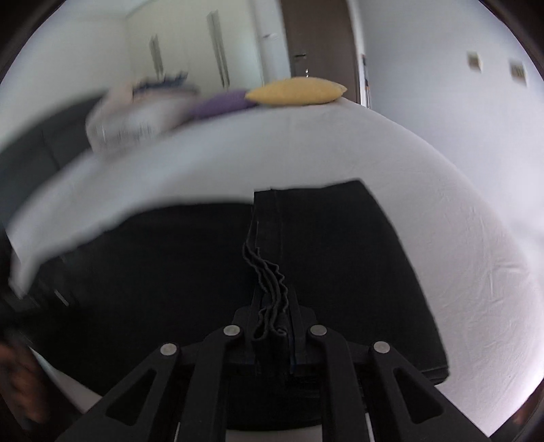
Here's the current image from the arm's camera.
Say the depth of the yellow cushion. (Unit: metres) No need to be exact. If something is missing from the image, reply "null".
0.8 m
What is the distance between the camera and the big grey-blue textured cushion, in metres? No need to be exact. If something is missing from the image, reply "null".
null
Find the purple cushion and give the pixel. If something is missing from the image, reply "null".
(221, 104)
